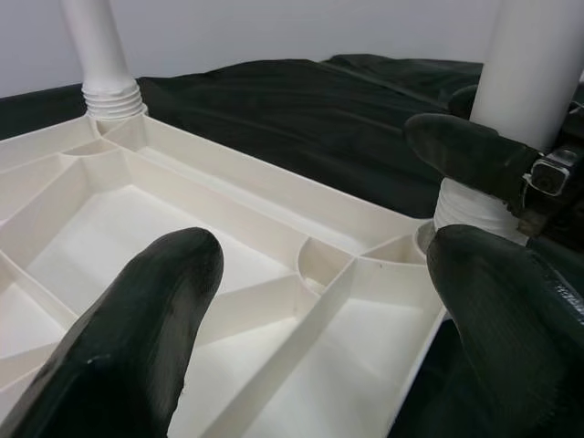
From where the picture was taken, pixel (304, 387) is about 17.4 cm away.
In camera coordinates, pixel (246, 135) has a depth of 43.7 cm.
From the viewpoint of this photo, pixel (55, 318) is 20.2 cm away.
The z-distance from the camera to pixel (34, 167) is 27.8 cm.
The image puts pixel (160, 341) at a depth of 6.3 cm.
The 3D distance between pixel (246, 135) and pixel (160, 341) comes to 39.4 cm.
